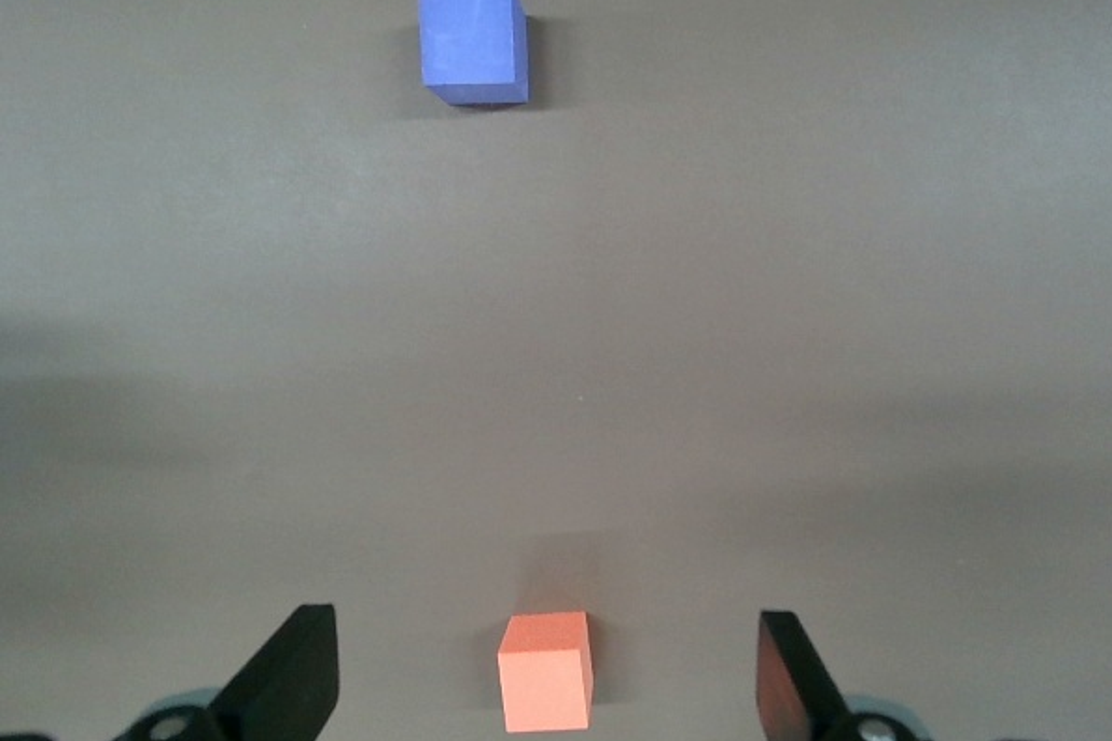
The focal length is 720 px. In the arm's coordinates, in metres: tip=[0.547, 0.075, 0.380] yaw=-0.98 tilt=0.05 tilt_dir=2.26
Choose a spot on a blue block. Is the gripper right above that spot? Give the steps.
Blue block: at (471, 23)
Where the gripper would land: (609, 379)
Error right in the image ≈ -0.083 m
Error up in the image ≈ 0.237 m
Image right, in the arm's axes = (cos(yaw), sin(yaw)) = (cos(-0.98), sin(-0.98)) = (0.557, -0.830)
Image up, in the arm's axes = (-sin(yaw), cos(yaw)) = (0.830, 0.557)
Move = error right × image right + error up × image up = -0.083 × (0.557, -0.830) + 0.237 × (0.830, 0.557) = (0.150, 0.201) m
Goal = tip + move = (0.547, 0.075) + (0.150, 0.201) = (0.697, 0.276) m
Distance to move = √(0.150² + 0.201²) = 0.251 m
Lined up (within 0.02 m)? 0.251 ≥ 0.02, so no
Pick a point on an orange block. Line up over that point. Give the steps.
Orange block: at (545, 661)
Where the gripper would land: (609, 379)
Error right in the image ≈ -0.046 m
Error up in the image ≈ -0.197 m
Image right, in the arm's axes = (cos(yaw), sin(yaw)) = (cos(-0.98), sin(-0.98)) = (0.557, -0.830)
Image up, in the arm's axes = (-sin(yaw), cos(yaw)) = (0.830, 0.557)
Move = error right × image right + error up × image up = -0.046 × (0.557, -0.830) + (-0.197) × (0.830, 0.557) = (-0.189, -0.072) m
Goal = tip + move = (0.547, 0.075) + (-0.189, -0.072) = (0.358, 0.003) m
Distance to move = √((-0.189)² + (-0.072)²) = 0.202 m
Lined up before the move (within 0.02 m)? 0.202 ≥ 0.02, so no
